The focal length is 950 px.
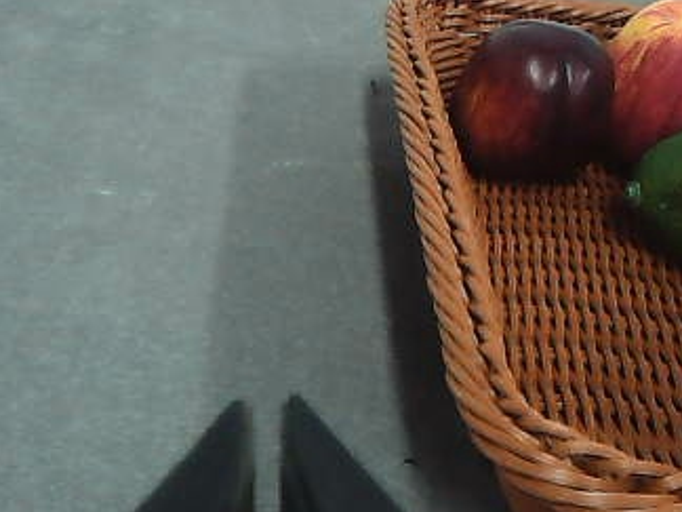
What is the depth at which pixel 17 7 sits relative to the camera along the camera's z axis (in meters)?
0.494

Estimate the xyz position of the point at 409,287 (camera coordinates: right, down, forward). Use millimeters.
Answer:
(24, 11, 348)

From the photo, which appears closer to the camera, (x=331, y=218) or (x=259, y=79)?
(x=331, y=218)

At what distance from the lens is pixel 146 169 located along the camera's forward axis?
384 millimetres

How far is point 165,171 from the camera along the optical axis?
38.5cm

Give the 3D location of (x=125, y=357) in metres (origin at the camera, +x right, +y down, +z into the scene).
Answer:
(-0.067, 0.031, 0.295)

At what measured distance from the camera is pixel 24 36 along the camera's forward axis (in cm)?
46.6

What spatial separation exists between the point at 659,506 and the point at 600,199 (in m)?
0.213

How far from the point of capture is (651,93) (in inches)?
15.06

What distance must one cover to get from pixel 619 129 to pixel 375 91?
0.416 feet

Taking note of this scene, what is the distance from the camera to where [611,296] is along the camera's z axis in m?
0.346

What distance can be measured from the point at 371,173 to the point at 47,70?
0.538 feet

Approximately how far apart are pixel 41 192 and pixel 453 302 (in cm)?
18.6

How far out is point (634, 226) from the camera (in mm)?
387

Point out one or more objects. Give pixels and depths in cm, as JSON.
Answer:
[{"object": "wicker basket", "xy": [508, 420], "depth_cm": 21.4}, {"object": "dark purple fruit", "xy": [533, 95], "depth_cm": 37.0}]

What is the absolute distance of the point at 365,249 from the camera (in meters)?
0.362

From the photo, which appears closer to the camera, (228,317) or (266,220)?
(228,317)

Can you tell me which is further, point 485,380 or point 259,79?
point 259,79
